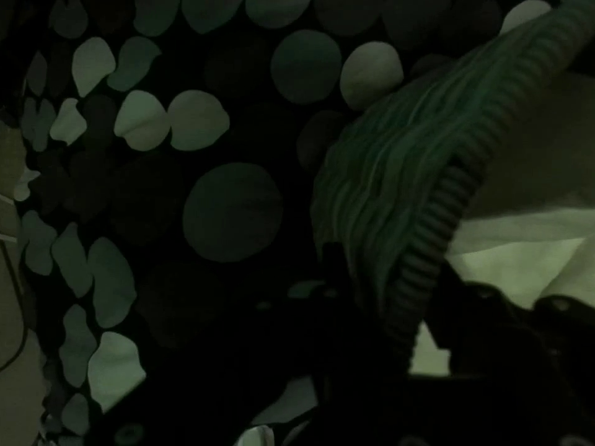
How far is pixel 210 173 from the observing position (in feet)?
1.192

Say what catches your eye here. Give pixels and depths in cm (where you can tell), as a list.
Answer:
- bed (235, 211): 36.7 cm
- basket (387, 186)

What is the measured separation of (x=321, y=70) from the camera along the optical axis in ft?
1.131

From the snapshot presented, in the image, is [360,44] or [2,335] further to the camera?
[2,335]

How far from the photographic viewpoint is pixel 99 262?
0.422 meters

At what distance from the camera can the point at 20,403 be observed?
1.167 meters

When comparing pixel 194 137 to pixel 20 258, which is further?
pixel 20 258

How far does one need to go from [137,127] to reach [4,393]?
1116 mm

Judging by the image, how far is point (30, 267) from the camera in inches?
21.23

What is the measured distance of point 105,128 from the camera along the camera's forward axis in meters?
0.397

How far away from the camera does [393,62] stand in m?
0.351

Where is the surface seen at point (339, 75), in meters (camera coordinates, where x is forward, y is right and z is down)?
(0.345, 0.032, -0.112)

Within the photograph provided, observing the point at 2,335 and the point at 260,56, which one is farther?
the point at 2,335

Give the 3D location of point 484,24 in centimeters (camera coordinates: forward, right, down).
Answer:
(36.4, 14.9, -15.9)

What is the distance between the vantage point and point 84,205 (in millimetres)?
431

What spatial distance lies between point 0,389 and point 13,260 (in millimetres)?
344

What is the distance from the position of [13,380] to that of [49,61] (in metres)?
1.014

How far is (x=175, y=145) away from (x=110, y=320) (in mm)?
175
